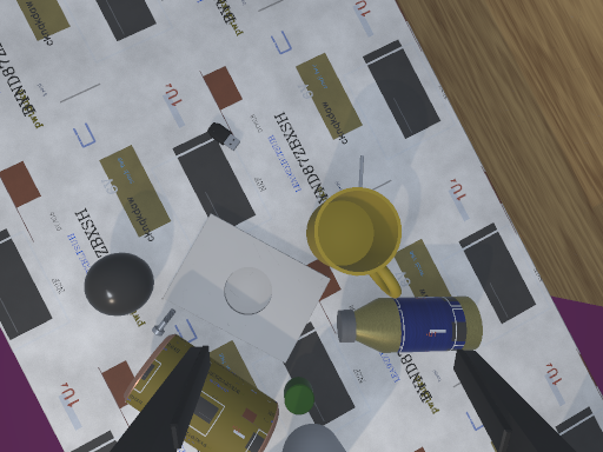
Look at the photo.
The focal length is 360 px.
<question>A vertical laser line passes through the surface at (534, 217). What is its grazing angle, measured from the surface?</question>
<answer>around 0°</answer>
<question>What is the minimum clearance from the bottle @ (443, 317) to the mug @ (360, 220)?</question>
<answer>around 0.6 cm</answer>
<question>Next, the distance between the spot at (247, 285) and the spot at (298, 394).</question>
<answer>around 11.4 cm</answer>
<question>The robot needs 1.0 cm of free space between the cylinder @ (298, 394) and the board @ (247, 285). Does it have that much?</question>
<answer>yes</answer>
